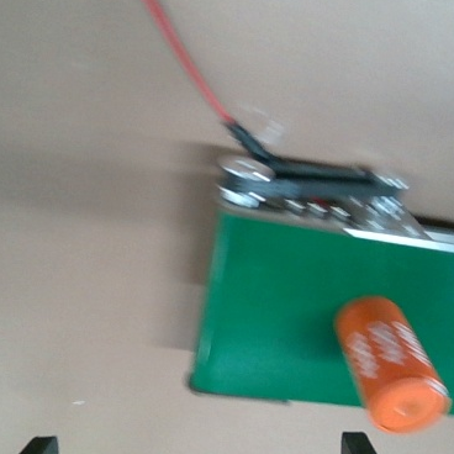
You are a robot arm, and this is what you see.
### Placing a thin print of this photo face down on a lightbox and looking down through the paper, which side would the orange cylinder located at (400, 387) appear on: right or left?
Left.

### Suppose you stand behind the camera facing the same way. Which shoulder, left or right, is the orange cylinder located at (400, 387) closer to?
Right.

